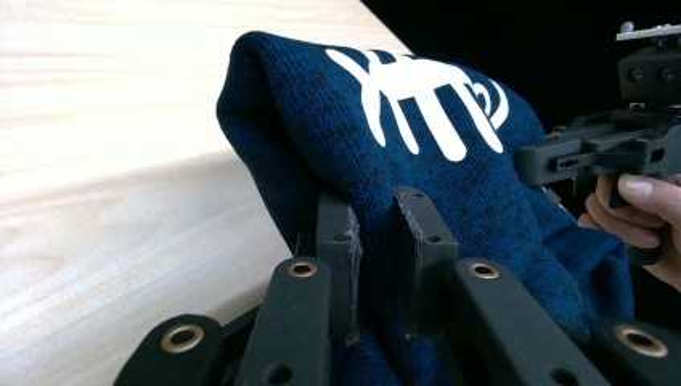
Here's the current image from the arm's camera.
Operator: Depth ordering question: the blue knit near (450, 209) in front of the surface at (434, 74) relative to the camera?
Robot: Yes
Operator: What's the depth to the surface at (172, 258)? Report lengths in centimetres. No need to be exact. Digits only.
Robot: 18
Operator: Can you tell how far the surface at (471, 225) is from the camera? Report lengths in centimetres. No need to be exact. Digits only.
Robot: 14
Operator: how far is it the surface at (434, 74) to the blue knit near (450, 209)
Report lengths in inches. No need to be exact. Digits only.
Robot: 3
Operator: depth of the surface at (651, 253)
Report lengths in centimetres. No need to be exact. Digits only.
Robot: 25
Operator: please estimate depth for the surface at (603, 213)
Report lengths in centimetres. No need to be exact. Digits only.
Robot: 25
